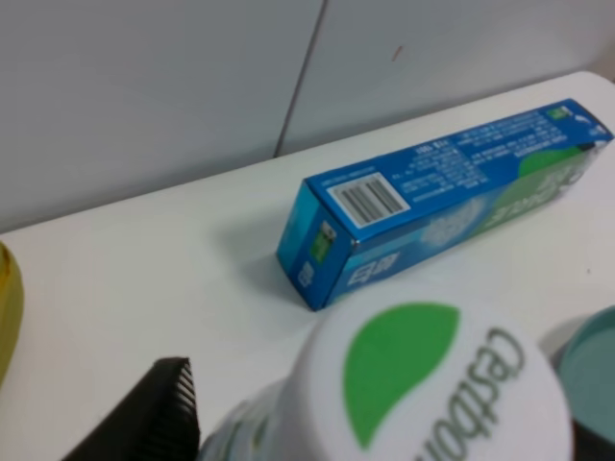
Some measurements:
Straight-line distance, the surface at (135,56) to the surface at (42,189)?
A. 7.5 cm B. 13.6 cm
A
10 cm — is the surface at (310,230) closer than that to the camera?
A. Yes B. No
B
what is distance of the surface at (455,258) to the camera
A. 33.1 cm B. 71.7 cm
A
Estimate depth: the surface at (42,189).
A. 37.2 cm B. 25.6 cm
B
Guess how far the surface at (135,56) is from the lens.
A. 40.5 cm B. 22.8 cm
B
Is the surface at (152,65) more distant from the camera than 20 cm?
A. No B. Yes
B
